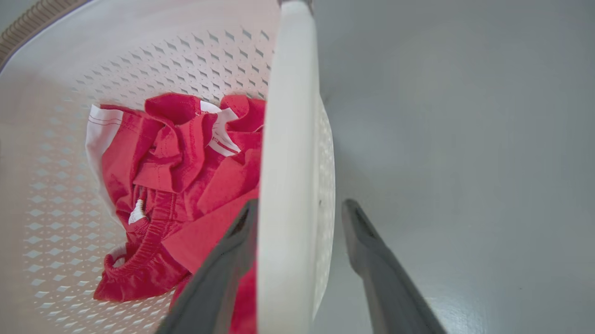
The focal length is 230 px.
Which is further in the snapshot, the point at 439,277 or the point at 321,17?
the point at 321,17

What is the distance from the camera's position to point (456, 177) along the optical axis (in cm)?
18.6

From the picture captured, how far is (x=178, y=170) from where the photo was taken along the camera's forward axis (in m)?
0.226

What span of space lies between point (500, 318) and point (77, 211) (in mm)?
408

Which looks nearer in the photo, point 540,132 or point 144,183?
point 540,132

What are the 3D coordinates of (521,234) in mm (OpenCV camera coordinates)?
(164, 36, 164)

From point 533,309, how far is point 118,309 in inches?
14.26

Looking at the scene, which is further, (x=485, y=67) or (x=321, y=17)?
(x=321, y=17)

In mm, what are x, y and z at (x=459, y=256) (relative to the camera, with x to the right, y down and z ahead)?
(128, 56, 181)

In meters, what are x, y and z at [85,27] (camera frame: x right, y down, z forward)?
(-0.149, -0.112, 0.157)

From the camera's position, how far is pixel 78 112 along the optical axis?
0.230 meters

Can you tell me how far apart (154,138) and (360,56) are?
22.3 centimetres

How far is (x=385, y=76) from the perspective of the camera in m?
0.215

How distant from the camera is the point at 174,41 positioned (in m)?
0.168

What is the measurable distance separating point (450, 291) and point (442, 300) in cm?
1.0

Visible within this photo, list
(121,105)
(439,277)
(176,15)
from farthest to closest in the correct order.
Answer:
(121,105), (439,277), (176,15)

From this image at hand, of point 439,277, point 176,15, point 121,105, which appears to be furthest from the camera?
point 121,105

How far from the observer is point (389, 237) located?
203 millimetres

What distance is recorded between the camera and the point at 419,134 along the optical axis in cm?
19.9

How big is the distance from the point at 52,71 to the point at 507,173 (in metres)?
0.382

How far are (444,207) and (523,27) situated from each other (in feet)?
0.505

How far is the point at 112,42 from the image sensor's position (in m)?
0.172

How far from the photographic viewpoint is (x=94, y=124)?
0.789ft
